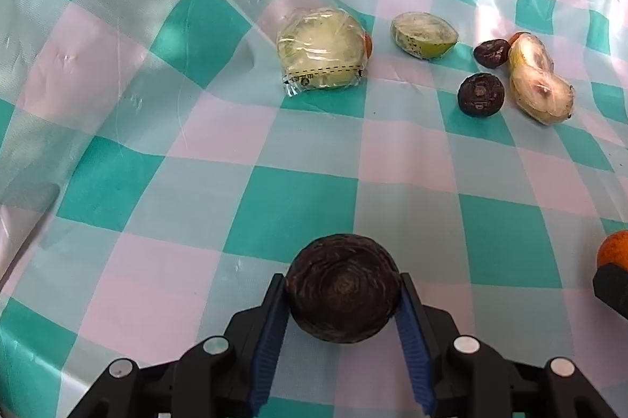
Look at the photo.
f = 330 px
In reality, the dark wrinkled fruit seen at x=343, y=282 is 3.8 cm wide.
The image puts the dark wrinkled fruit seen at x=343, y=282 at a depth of 10.4 cm.
